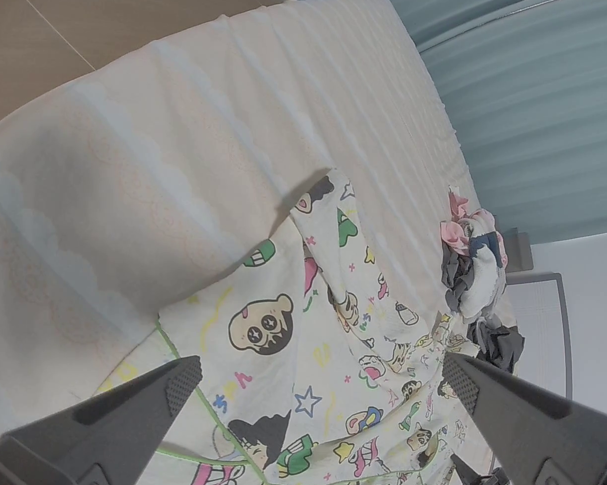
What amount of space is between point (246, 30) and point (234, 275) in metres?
0.251

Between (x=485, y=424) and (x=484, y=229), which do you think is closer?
(x=485, y=424)

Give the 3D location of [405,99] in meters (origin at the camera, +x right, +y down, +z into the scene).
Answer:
(0.239, -0.339, 0.531)

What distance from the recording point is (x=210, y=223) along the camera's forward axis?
168mm

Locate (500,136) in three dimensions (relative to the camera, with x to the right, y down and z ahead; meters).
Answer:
(1.090, -0.587, 1.129)

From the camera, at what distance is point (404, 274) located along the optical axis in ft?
1.199

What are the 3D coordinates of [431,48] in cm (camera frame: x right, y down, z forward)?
(59.3, -91.2, 93.6)

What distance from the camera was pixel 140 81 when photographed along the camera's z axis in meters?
0.144

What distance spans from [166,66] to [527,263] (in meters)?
2.238

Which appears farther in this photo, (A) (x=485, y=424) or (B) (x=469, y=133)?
(B) (x=469, y=133)

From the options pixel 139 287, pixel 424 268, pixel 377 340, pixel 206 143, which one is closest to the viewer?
pixel 139 287

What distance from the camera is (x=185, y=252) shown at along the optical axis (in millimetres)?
153

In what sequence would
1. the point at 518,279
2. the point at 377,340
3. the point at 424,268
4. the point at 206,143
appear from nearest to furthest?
the point at 206,143, the point at 377,340, the point at 424,268, the point at 518,279

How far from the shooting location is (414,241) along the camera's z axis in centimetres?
41.0

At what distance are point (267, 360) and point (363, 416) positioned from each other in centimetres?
13.9

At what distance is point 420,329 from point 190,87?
36.8 cm

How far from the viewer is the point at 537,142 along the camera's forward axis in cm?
103.7

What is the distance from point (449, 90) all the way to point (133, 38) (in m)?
1.353

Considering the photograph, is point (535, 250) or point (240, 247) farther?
point (535, 250)

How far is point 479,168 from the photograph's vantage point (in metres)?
1.351

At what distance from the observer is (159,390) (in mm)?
68

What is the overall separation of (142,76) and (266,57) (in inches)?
5.39

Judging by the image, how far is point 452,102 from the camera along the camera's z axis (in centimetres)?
111.3
